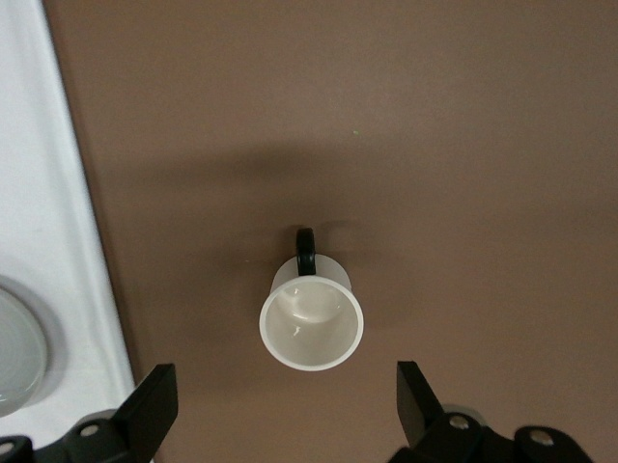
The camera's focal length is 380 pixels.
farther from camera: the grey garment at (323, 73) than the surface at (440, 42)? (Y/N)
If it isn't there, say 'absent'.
absent
